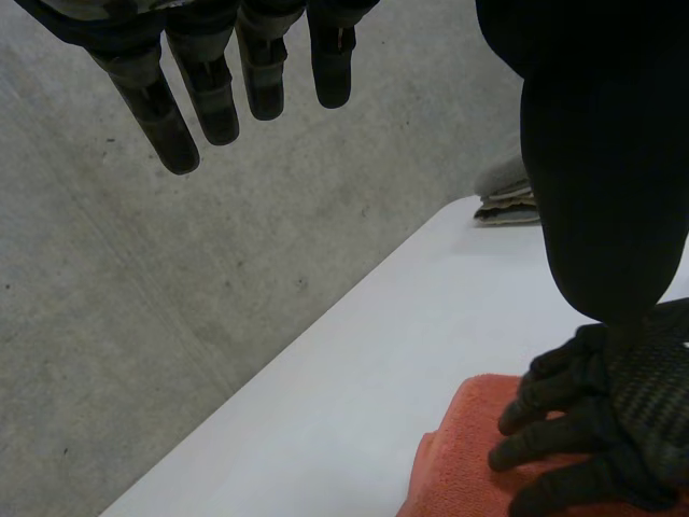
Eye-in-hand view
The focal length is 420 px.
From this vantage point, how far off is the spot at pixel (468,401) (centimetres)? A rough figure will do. It's about 32 centimetres away.
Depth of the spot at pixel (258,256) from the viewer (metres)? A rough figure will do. That's 0.73 metres.
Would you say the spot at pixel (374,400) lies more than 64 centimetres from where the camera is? Nope.
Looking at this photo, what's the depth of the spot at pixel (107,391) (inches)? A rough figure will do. I'd estimate 23 inches.
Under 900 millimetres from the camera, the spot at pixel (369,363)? Yep.
